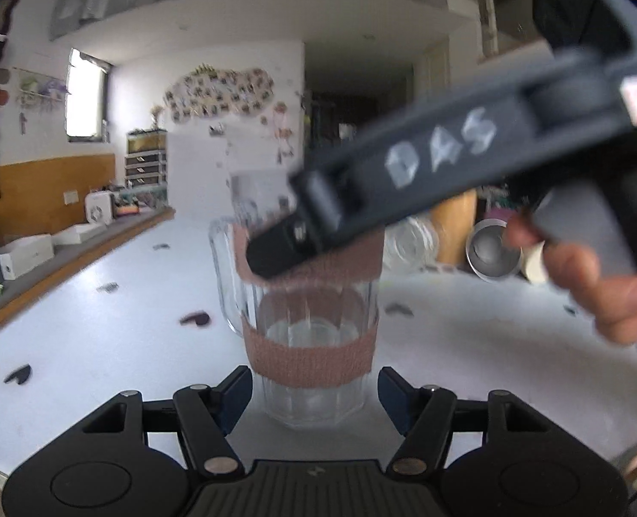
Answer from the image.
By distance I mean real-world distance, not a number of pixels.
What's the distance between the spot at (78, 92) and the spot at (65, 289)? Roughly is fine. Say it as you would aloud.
two thousand four hundred eighty-five millimetres

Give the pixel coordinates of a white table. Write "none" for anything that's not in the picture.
(101, 337)

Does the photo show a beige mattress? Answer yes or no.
no

